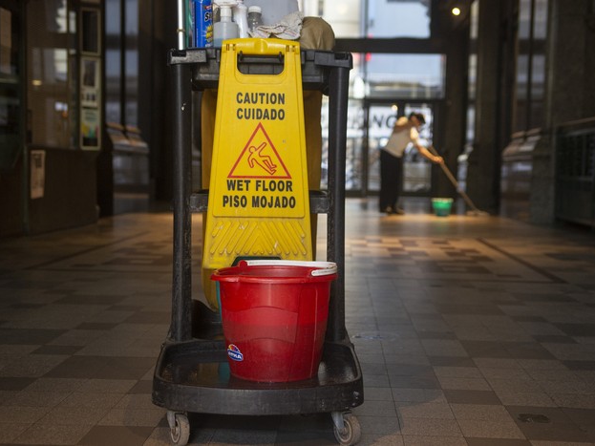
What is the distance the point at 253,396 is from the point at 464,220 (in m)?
11.3

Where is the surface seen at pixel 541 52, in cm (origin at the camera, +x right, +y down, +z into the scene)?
(396, -278, 1287)

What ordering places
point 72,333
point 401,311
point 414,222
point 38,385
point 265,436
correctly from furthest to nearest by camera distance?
point 414,222 > point 401,311 > point 72,333 > point 38,385 > point 265,436

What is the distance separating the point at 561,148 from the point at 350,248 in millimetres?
4964

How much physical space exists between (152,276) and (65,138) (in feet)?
15.4

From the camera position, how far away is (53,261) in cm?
742

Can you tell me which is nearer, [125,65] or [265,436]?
[265,436]

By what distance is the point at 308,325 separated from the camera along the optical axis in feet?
9.02

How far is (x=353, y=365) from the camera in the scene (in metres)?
2.97

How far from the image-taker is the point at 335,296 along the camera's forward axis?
3212 mm

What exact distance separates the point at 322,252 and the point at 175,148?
204 inches

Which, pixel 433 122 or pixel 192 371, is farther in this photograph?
pixel 433 122

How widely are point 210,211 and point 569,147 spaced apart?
9747mm

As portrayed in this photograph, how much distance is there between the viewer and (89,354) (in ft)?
13.1

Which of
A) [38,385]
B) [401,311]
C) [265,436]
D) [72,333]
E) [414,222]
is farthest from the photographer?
[414,222]

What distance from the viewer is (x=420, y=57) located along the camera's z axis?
71.1ft

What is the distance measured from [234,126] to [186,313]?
0.78 metres

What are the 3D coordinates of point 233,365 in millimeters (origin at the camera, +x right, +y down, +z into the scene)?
(-232, 515, 2870)

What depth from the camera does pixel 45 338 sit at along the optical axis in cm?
433

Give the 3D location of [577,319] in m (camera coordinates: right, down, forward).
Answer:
(1.78, 0.61, 5.04)

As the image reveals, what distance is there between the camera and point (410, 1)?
2161 centimetres

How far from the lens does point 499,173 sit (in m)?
17.7

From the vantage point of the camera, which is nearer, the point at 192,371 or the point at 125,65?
the point at 192,371
